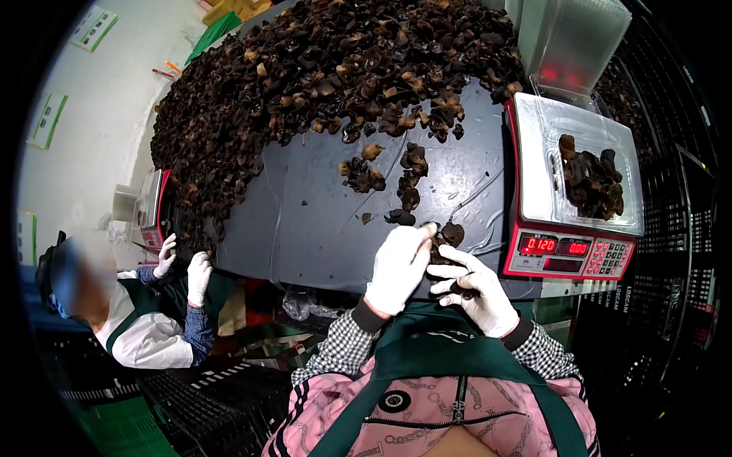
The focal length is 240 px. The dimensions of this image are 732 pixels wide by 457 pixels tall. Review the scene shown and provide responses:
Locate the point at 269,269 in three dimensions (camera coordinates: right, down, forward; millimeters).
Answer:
(-243, 106, 503)

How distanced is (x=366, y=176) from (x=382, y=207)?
2.64 inches

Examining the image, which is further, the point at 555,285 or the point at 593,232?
the point at 555,285

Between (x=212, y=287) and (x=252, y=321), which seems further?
(x=252, y=321)

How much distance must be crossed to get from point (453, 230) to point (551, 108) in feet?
0.94

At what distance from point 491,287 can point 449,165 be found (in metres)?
0.24

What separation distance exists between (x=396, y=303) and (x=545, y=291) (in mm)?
291

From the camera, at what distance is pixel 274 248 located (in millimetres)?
502

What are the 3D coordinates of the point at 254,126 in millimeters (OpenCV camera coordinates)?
(-312, -257, 516)

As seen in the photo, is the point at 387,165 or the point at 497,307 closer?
the point at 497,307

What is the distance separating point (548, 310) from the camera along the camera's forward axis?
0.91 meters

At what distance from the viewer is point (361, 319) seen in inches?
13.35

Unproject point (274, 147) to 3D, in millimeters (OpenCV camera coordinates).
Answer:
(-255, -199, 541)

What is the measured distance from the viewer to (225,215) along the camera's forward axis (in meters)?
0.55

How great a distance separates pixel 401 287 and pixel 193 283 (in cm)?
58.9

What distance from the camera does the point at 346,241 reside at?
1.506 feet

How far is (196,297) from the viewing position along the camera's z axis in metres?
0.51

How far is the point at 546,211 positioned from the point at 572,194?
0.172ft

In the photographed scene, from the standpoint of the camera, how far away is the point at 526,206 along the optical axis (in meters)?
0.28

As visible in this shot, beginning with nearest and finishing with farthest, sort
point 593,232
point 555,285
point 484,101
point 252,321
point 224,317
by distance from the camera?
point 593,232 → point 555,285 → point 484,101 → point 224,317 → point 252,321

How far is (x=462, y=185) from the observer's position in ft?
1.34

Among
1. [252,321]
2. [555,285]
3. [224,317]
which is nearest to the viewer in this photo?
[555,285]

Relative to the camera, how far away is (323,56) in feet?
1.45
